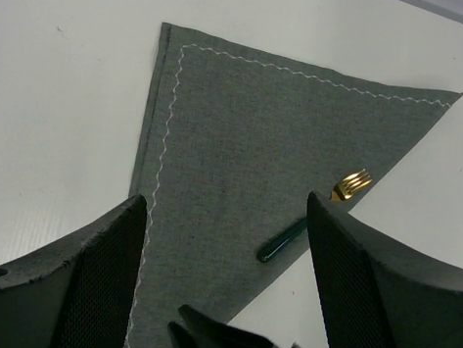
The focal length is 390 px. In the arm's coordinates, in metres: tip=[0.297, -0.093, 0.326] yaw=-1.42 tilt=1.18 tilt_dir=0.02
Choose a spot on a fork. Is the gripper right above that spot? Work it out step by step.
Fork: pixel (355, 181)
Going straight down, the gripper lands at: (144, 240)
Offset right in the picture ≈ 0.282 m
Offset up in the picture ≈ 0.081 m
Picture right, in the arm's axes = (cos(yaw), sin(yaw)) = (cos(-1.42), sin(-1.42)) = (0.150, -0.989)
Picture up, in the arm's axes = (-sin(yaw), cos(yaw)) = (0.989, 0.150)
Move = offset right · picture right + offset up · picture up = 0.282 · (0.150, -0.989) + 0.081 · (0.989, 0.150) = (0.122, -0.267) m
Target = tip + move = (0.297, -0.093) + (0.122, -0.267) = (0.419, -0.360) m
Length of the move = √(0.122² + (-0.267)²) = 0.294 m
Lined up (within 0.02 m)? 0.294 ≥ 0.02, so no
